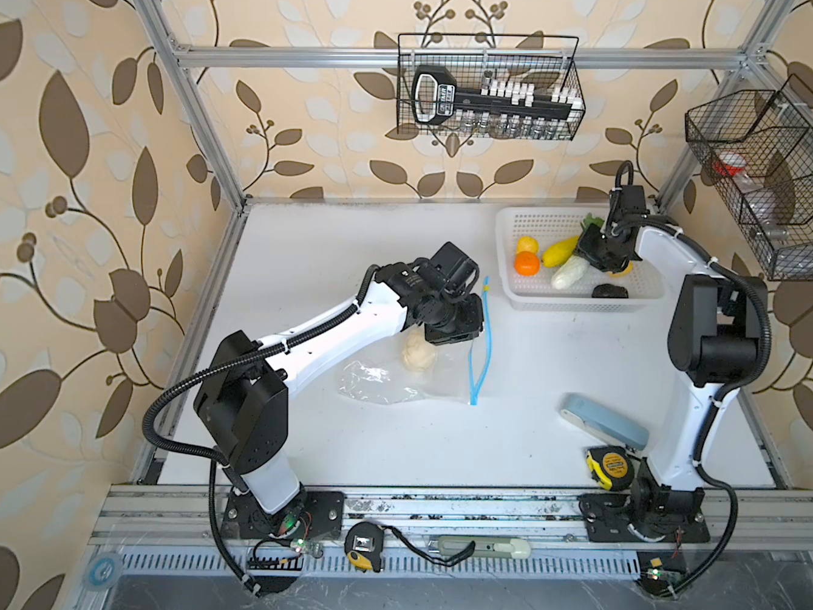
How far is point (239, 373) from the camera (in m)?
0.497
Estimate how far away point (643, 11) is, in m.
0.878
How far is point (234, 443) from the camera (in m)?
0.453
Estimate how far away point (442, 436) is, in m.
0.838
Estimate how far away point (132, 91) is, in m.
0.842
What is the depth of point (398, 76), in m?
0.958
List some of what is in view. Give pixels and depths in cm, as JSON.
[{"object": "clear zip bag blue zipper", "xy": [411, 366], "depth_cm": 89.3}, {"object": "beige potato toy", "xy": [419, 355], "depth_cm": 88.4}, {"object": "aluminium frame", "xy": [185, 60], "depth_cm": 93.0}, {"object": "small yellow lemon toy", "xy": [526, 243], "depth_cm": 107.8}, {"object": "orange toy fruit", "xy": [526, 263], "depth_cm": 105.0}, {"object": "yellow black tape measure", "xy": [612, 467], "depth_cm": 77.9}]
